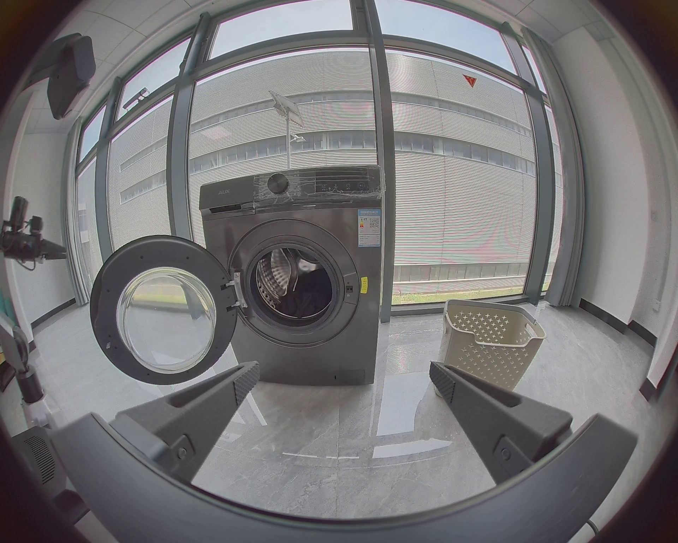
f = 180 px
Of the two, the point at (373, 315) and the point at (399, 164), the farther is the point at (399, 164).
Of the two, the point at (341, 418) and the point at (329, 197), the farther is the point at (341, 418).
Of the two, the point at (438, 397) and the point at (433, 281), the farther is the point at (433, 281).
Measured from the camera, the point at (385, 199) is 97cm away.
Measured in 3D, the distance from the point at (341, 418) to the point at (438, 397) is 40cm.
